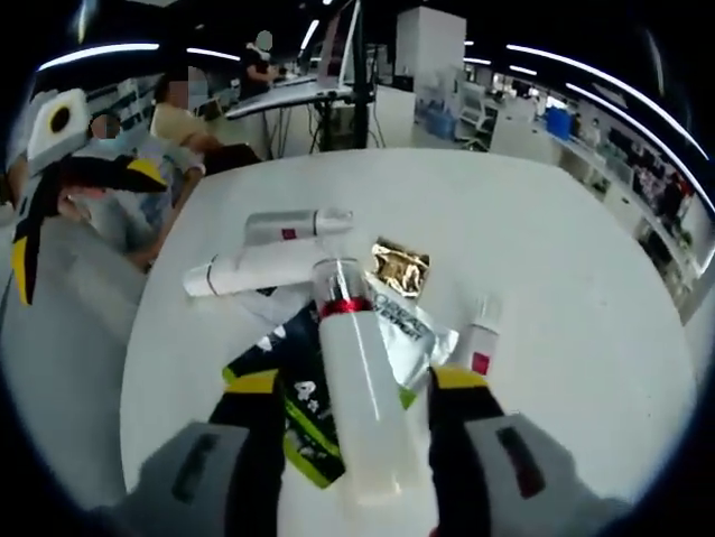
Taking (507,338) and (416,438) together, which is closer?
(416,438)

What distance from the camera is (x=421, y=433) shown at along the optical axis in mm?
128

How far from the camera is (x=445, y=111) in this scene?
2.779 meters

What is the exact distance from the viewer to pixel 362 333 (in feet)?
0.455

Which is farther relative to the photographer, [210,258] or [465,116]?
[465,116]

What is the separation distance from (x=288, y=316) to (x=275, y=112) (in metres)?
1.817

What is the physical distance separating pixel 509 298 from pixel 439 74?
167.98 inches

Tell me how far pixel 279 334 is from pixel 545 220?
0.438m

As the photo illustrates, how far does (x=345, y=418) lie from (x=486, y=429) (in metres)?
0.080

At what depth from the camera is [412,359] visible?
165 mm

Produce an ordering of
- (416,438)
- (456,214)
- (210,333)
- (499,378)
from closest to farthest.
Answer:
(416,438)
(499,378)
(210,333)
(456,214)

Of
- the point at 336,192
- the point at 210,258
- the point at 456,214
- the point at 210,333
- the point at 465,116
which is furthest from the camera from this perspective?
the point at 465,116

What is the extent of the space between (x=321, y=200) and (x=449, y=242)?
0.179 metres

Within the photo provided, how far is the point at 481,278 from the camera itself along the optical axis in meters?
0.221

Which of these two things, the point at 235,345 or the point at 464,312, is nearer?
the point at 235,345

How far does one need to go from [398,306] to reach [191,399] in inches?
7.73

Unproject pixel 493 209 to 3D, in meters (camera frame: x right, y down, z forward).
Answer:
(0.214, -0.093, 0.316)

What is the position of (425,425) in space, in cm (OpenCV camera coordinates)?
(4.7, 10.9, 13.2)

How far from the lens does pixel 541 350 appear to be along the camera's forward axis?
0.161 meters

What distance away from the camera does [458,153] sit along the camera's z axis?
19.16 inches

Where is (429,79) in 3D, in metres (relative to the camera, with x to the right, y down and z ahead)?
(1.264, -3.278, 2.935)

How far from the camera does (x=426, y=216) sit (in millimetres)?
291

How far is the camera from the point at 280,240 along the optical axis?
247 mm
